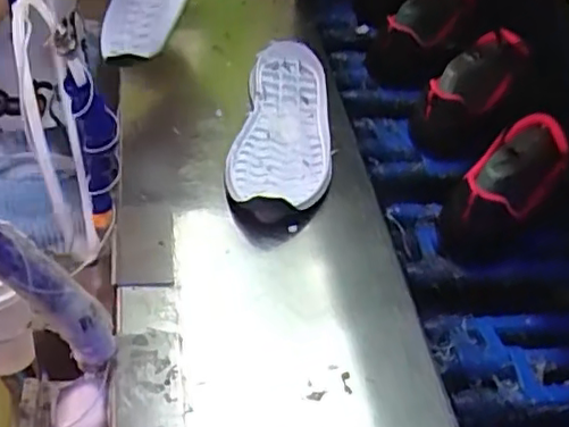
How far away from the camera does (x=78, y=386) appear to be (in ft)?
1.758

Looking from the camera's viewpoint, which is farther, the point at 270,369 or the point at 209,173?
the point at 209,173

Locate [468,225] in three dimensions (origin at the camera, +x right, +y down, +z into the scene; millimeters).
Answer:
(181, 12, 706)

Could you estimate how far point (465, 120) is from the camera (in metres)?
0.777

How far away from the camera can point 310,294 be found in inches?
23.02

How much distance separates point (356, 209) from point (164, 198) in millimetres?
188

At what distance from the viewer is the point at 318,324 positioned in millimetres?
565

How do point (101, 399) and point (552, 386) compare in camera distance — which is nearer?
point (101, 399)

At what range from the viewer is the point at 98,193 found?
58.2 centimetres

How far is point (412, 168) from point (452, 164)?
1.72 inches

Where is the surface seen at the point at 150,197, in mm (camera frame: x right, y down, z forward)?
(-133, -16, 698)

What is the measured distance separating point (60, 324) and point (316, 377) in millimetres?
190

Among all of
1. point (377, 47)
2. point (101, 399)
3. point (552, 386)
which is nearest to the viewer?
point (101, 399)

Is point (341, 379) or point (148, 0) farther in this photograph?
point (148, 0)

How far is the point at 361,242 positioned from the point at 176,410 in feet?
0.744

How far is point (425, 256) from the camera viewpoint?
703 mm

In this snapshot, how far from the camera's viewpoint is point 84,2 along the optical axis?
103.4cm

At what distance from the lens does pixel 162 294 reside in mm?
562

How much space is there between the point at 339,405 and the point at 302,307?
89 mm

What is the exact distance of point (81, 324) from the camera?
0.471 m

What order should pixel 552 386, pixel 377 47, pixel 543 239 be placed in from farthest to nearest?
pixel 377 47
pixel 543 239
pixel 552 386

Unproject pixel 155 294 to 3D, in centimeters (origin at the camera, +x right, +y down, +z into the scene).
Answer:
(-10.4, 6.5, 56.3)

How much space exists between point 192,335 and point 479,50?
459 mm
